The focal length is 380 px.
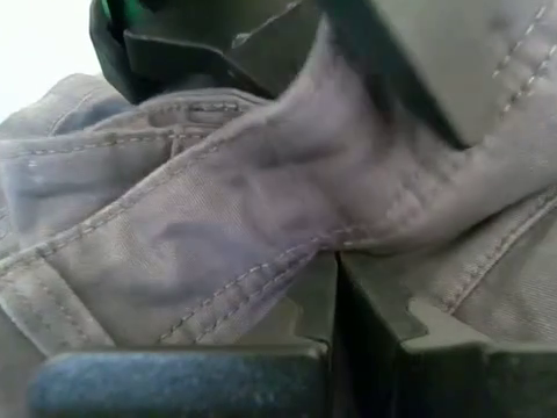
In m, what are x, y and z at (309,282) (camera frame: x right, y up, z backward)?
(0.007, -0.016, -0.080)

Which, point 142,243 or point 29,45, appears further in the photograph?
point 29,45

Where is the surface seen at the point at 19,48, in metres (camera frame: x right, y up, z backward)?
(-0.158, 0.098, -0.235)

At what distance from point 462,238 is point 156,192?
0.261 ft

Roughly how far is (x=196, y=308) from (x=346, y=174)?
0.163 ft

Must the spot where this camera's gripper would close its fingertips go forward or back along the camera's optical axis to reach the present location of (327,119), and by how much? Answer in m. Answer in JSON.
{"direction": "back", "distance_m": 0.025}

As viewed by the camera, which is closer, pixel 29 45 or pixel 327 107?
pixel 327 107

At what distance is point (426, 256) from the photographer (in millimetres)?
98

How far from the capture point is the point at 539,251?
0.095m

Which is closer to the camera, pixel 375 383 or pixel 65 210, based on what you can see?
pixel 375 383

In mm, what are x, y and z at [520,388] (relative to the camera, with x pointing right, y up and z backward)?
(22, -17, -33)

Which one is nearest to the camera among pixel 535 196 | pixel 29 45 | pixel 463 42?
pixel 463 42

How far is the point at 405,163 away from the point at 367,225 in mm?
18

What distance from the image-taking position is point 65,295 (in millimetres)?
97

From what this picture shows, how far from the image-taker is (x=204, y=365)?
0.034 m

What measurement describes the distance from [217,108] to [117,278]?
5.0 cm

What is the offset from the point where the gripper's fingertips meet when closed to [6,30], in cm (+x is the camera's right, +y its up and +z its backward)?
(-18.9, 13.3, -13.8)

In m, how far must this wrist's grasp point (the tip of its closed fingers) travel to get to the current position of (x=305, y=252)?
0.017

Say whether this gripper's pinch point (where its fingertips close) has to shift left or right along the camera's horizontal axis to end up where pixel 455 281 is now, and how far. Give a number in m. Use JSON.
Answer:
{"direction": "right", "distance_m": 0.030}

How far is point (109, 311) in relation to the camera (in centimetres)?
9.8

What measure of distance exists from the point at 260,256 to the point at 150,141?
0.044 meters

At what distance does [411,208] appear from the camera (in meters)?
0.090

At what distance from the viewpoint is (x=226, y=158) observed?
3.47 inches

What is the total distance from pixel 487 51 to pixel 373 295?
0.056 metres

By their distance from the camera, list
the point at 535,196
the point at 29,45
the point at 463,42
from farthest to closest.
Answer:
1. the point at 29,45
2. the point at 535,196
3. the point at 463,42

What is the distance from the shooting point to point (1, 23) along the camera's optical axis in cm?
25.0

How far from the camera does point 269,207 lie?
9.2 centimetres
